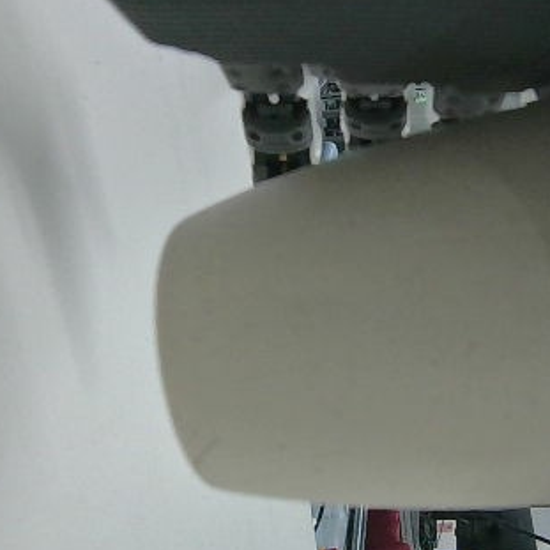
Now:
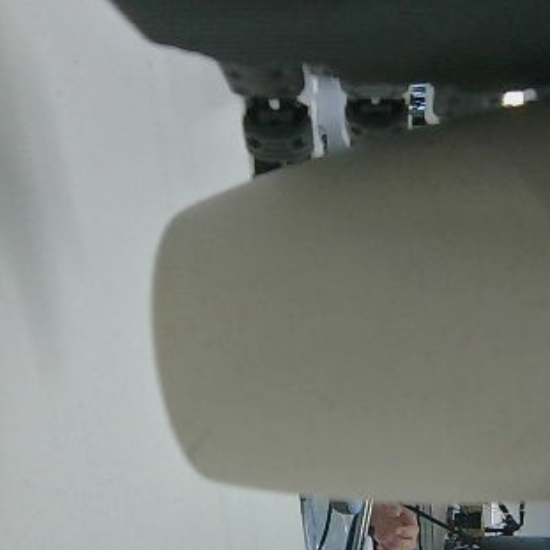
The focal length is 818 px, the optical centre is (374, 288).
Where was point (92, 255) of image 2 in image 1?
[123, 261]
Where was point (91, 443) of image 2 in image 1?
[133, 452]
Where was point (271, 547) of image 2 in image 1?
[286, 532]
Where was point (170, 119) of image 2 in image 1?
[180, 111]
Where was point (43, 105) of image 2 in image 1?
[71, 110]
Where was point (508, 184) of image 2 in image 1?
moved
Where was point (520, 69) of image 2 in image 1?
on the gripper
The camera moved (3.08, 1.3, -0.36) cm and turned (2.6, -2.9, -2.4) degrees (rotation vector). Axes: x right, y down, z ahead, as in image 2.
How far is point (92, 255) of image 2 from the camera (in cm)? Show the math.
In image 1: (123, 261)
Lens distortion: small
Without the rotation = (123, 261) rotated by (-2.6, 2.9, 2.4) degrees = (168, 289)
Shift in x = 168 - 92 = 76 px
Pixels from centre = 168 - 374 = -206 px
Depth = (focal length · move right - pixels from centre · move ahead) / shift = (818 · 3.08 - (-206) · (-0.36)) / 76 = (2519.44 - 74.16) / 76 = 2445.28 / 76 = 32.2 cm
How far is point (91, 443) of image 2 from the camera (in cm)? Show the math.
In image 1: (133, 452)
Lens distortion: small
Without the rotation = (133, 452) rotated by (-2.6, 2.9, 2.4) degrees = (168, 479)
Shift in x = 168 - 91 = 77 px
Pixels from centre = 168 - 374 = -206 px
Depth = (focal length · move right - pixels from centre · move ahead) / shift = (818 · 3.08 - (-206) · (-0.36)) / 77 = (2519.44 - 74.16) / 77 = 2445.28 / 77 = 31.8 cm
